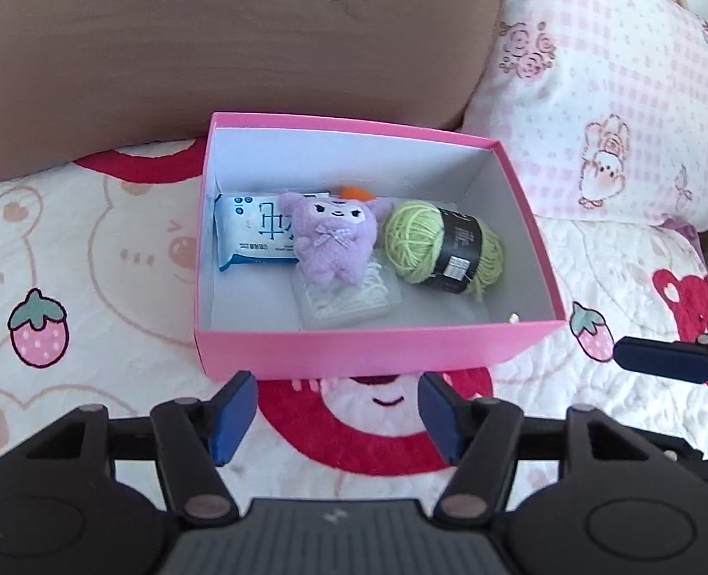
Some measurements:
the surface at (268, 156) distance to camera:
393 millimeters
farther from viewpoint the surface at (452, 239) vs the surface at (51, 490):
the surface at (452, 239)
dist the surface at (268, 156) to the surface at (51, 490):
375 millimeters
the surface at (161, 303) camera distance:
362 millimeters
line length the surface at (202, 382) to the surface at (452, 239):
249 millimeters
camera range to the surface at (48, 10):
280 millimeters
